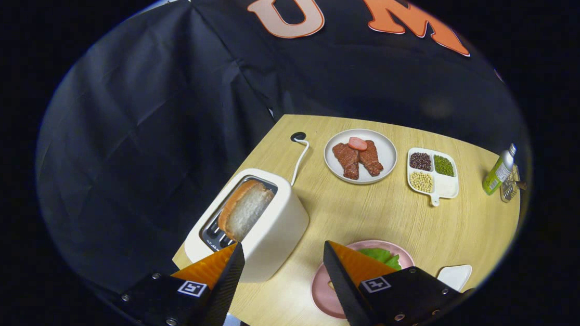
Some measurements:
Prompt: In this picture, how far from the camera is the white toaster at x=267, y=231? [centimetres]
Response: around 21 centimetres

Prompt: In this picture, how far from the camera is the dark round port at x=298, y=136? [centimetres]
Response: around 62 centimetres

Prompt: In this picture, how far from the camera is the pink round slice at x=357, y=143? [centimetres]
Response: around 46 centimetres

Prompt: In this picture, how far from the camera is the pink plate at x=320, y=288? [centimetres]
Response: around 23 centimetres

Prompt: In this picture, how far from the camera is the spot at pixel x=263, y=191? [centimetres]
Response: around 24 centimetres

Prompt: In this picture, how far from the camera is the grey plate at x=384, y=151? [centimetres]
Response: around 44 centimetres

